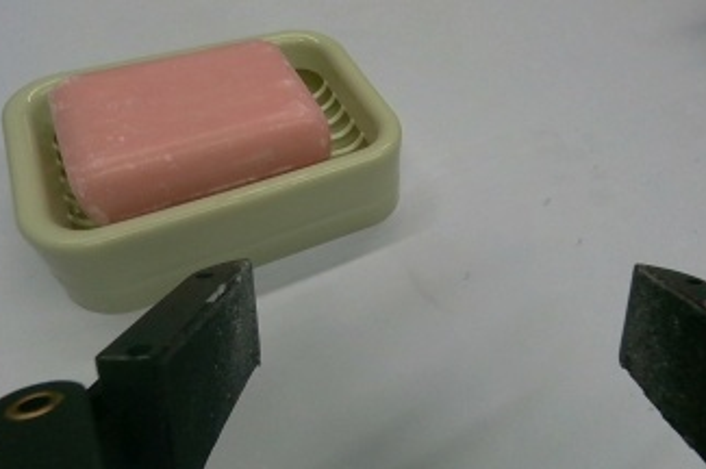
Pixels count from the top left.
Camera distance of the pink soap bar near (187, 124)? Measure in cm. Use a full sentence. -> Along the camera's viewing axis, the pink soap bar near (187, 124) is 14.0 cm out.
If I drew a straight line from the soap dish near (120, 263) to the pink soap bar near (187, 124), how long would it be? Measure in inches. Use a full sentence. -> The direct distance between the soap dish near (120, 263) and the pink soap bar near (187, 124) works out to 1.8 in.
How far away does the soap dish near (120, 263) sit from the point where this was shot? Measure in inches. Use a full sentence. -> The distance between the lens and the soap dish near (120, 263) is 5.4 in.
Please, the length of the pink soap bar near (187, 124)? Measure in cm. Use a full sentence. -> In real life, the pink soap bar near (187, 124) is about 7.3 cm long.
